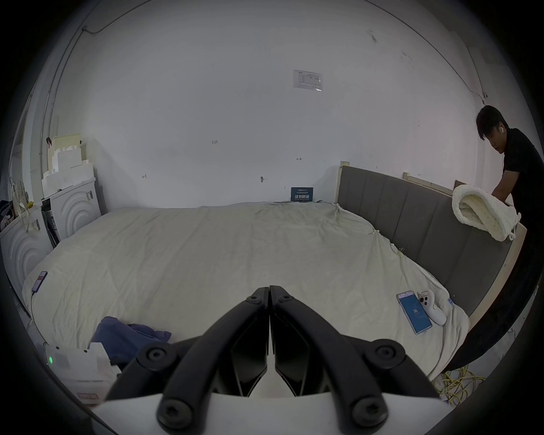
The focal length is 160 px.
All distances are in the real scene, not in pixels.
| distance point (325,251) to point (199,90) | 51.8 inches |
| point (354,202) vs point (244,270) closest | point (244,270) |
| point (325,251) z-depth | 23.5 inches |
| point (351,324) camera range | 12.3 inches |
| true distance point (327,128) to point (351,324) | 48.4 inches |
